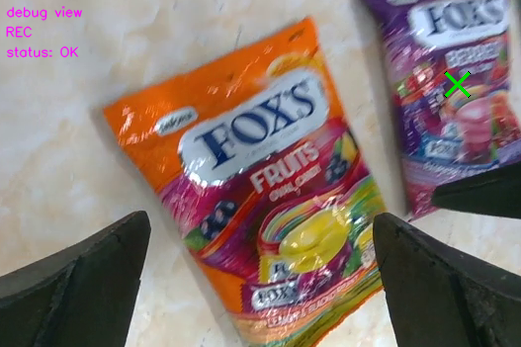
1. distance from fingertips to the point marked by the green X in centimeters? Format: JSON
{"value_cm": 19}
